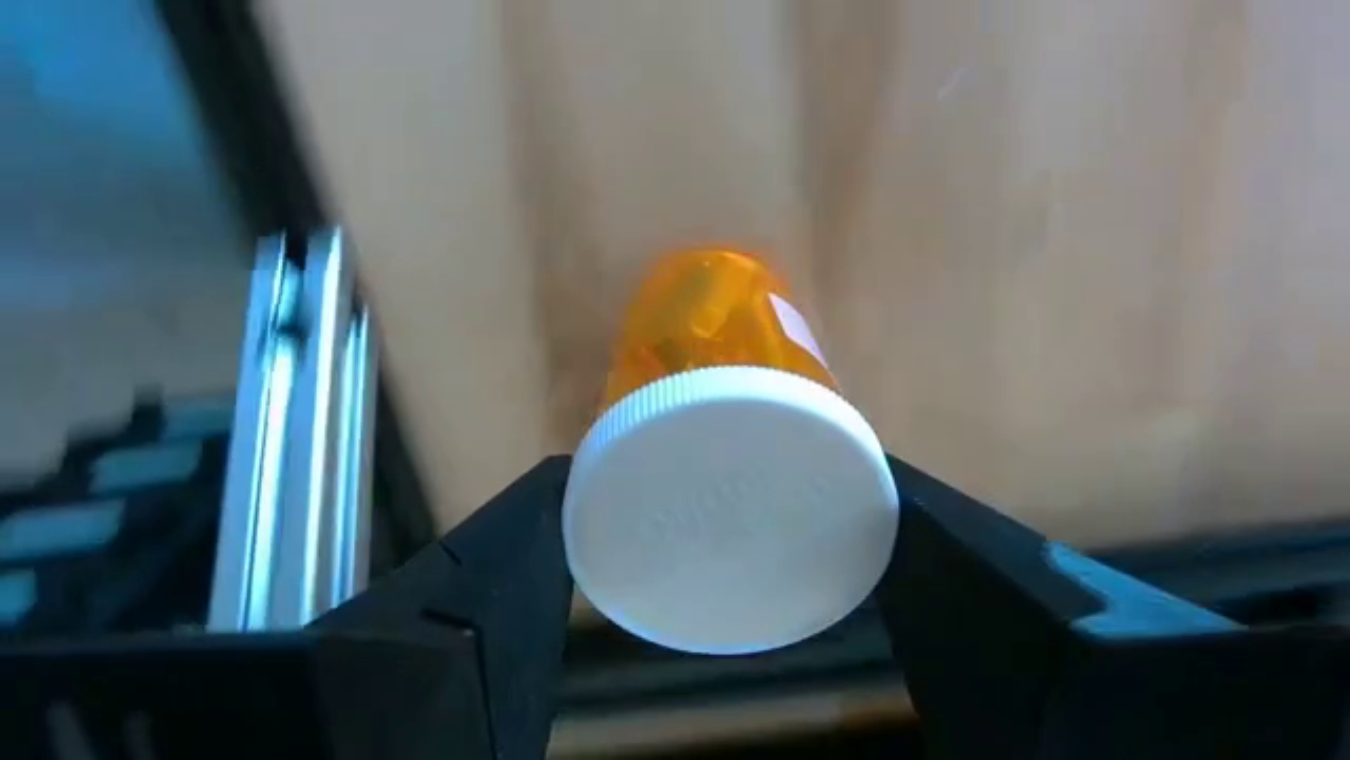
<question>Before the grasp: does the white cap fit within a 0.84 inches grip aperture?</question>
<answer>no</answer>
